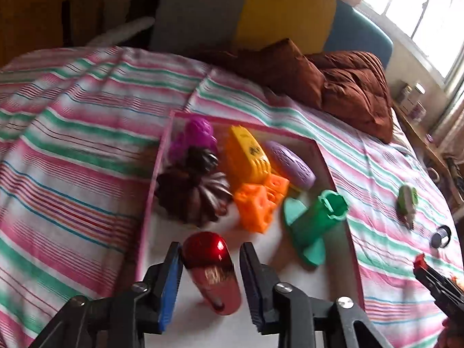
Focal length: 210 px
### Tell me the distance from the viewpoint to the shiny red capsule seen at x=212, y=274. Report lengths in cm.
Approximately 10.1 cm.

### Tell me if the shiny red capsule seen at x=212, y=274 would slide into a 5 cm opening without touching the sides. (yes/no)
Yes.

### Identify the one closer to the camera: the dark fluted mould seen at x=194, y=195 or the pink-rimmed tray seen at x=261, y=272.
The pink-rimmed tray.

